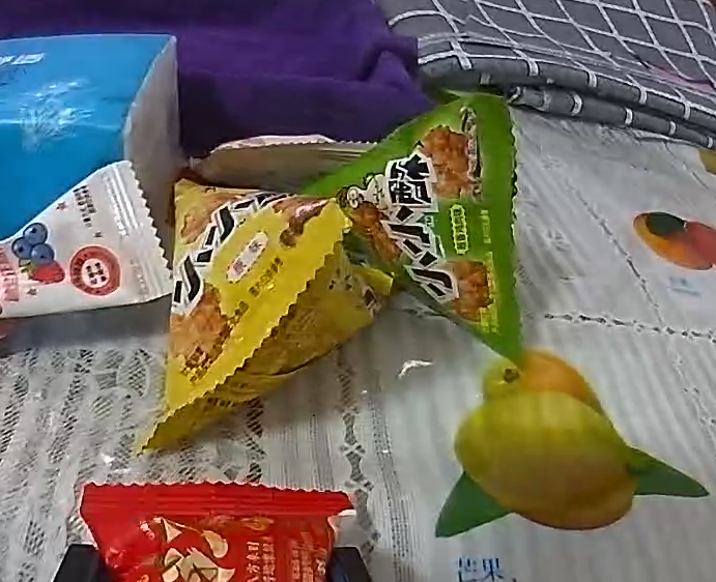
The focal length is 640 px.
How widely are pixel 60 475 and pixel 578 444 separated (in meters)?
0.14

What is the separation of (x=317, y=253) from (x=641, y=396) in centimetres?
12.5

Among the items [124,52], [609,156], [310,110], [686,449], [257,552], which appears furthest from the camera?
[609,156]

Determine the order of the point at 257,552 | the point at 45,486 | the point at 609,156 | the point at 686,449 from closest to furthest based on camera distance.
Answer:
the point at 257,552 → the point at 45,486 → the point at 686,449 → the point at 609,156

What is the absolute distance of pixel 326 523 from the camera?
11.6 cm

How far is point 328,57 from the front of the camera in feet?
1.15

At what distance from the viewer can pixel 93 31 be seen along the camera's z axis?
0.39 metres

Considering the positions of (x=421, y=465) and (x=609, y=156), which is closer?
(x=421, y=465)

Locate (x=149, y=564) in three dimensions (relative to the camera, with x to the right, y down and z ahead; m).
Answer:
(-0.034, 0.046, 0.097)

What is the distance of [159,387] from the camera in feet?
0.52

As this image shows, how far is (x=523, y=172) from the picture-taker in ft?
0.97

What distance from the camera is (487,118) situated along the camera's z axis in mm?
157

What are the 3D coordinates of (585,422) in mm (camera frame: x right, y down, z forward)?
(67, 35, 173)

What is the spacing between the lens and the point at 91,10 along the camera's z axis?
39.1 centimetres

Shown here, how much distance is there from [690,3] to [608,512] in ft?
1.73

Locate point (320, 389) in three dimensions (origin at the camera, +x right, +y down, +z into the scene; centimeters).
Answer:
(-1.0, 2.6, 16.6)

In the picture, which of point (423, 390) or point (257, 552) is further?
point (423, 390)

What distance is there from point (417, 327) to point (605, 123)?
0.27 m

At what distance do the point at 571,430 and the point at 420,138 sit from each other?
89mm

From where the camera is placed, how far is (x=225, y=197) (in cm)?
14.9

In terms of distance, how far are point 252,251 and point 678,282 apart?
0.642ft

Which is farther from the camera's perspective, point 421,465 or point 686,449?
point 686,449

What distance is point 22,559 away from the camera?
0.362 ft
